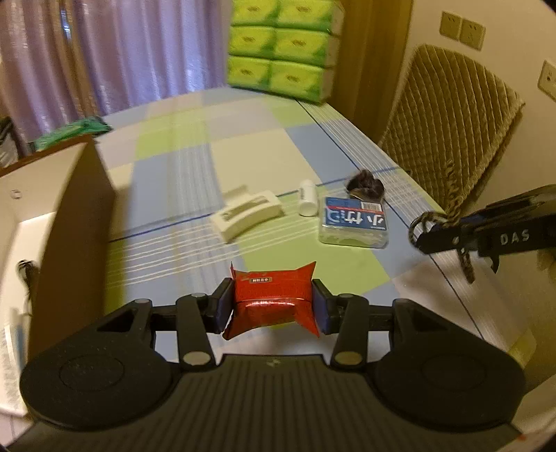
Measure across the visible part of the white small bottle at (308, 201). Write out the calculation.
Actual size ≈ 5.3 cm
Opposite edges: (308, 179), (308, 217)
Apparent size = 217 - 179 = 38 px
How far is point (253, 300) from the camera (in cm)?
12.8
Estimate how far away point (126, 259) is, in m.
0.286
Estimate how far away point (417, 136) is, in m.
0.761
